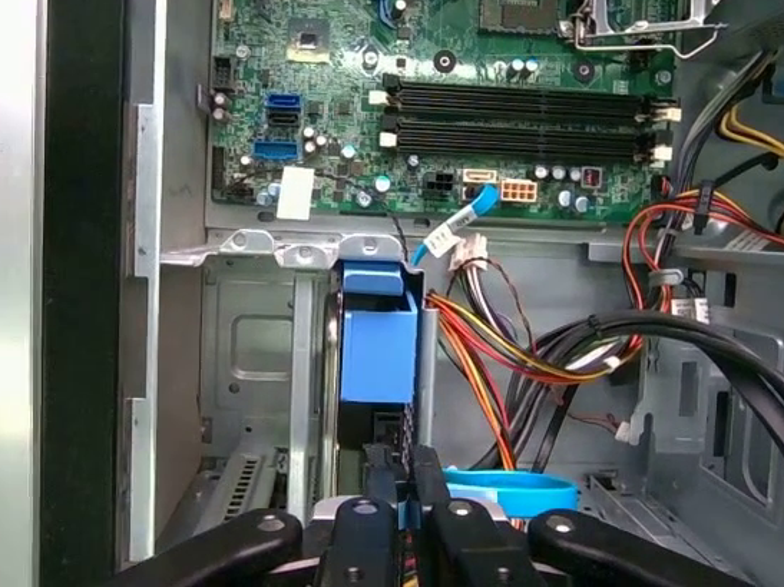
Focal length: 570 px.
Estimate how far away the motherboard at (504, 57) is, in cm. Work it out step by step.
Actual span ≈ 24.2 cm
Opposite edges: (213, 46), (674, 64)
Apparent span = sqrt((674 - 213)^2 + (64 - 46)^2) = 461 px
Depth = focal length * actual span / apparent span = 570 * 24.2 / 461 = 29.9 cm
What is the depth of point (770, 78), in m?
0.310
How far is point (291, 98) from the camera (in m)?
0.286
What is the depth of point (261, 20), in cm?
28.8
